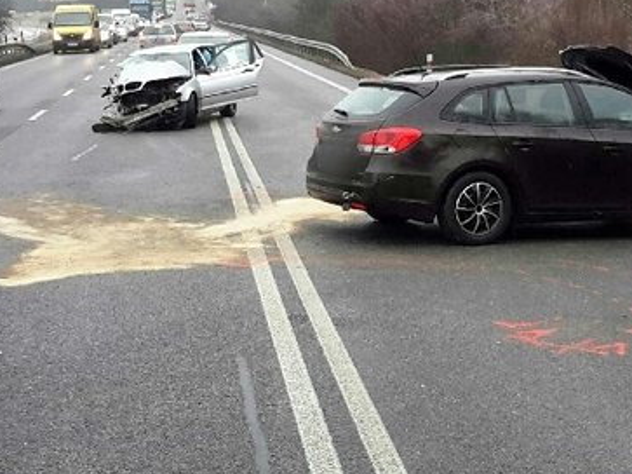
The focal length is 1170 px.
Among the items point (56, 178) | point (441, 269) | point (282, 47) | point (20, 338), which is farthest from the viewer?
point (282, 47)

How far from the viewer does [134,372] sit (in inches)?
258

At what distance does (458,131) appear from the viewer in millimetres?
9978

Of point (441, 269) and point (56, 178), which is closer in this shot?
point (441, 269)

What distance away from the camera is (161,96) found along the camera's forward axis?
71.4ft

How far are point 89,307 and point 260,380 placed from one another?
222 centimetres

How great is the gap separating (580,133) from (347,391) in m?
4.91

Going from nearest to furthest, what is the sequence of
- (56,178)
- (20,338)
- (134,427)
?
(134,427) < (20,338) < (56,178)

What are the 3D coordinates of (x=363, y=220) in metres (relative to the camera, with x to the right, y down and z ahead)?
(0.47, -0.17, 11.69)

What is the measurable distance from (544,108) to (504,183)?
2.58ft

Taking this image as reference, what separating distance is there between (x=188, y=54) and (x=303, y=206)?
1153 cm

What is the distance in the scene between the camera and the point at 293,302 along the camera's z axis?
8.16 meters

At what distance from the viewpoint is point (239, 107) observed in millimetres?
26962

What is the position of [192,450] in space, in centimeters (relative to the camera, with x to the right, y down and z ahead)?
(-53, 92, 526)

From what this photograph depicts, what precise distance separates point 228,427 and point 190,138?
49.3 feet

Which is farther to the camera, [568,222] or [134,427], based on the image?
[568,222]

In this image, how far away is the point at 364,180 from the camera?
33.2 feet

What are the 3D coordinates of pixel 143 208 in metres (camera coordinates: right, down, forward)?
(-1.79, -0.31, 12.61)

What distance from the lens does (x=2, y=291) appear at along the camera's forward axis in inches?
343

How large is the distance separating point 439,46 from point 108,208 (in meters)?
29.1

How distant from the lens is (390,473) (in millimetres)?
4905

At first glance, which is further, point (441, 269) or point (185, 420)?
point (441, 269)

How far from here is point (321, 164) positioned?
424 inches
